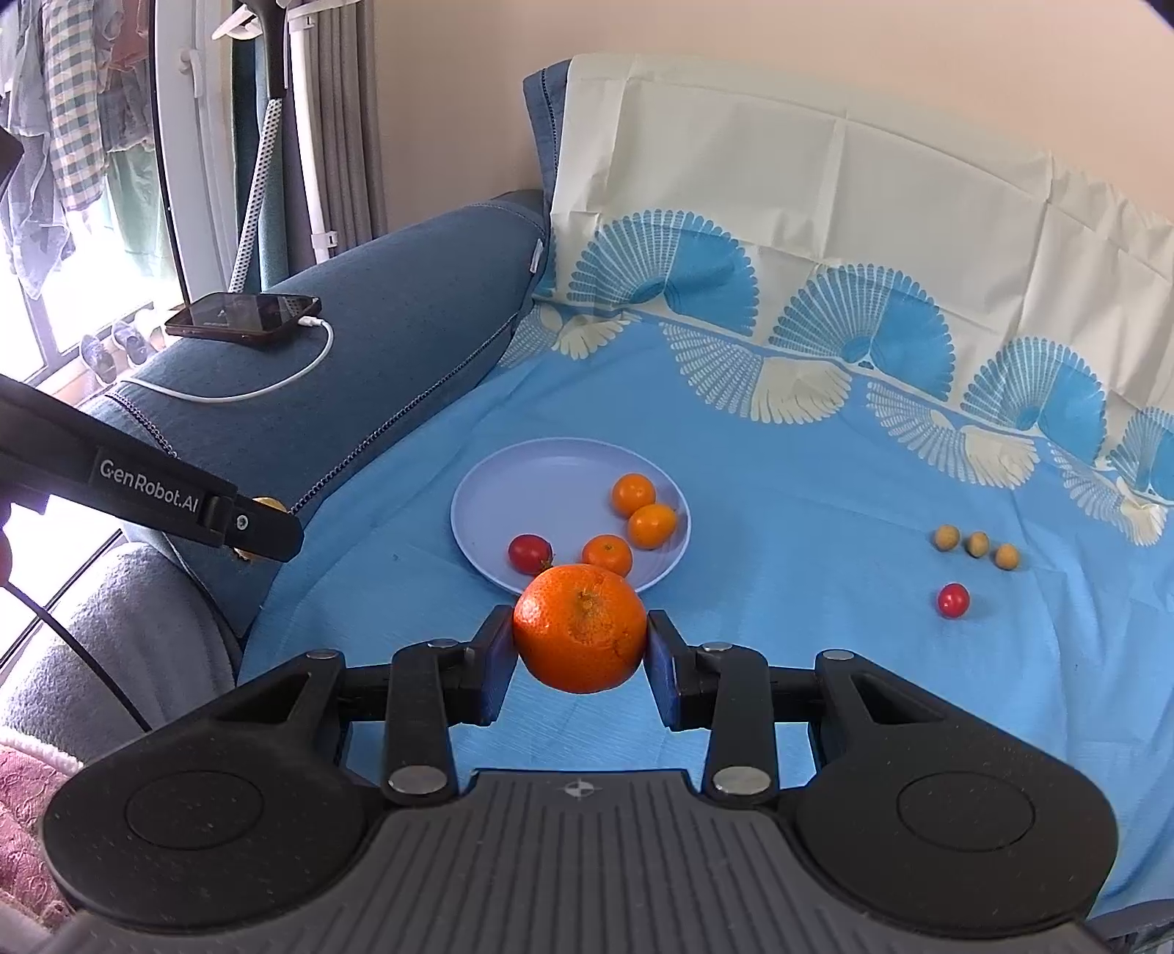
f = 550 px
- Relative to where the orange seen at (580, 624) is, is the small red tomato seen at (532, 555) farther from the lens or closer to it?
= farther
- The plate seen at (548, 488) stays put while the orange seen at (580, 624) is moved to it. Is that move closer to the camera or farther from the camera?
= farther
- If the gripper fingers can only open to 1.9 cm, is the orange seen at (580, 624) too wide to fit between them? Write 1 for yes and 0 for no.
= 1
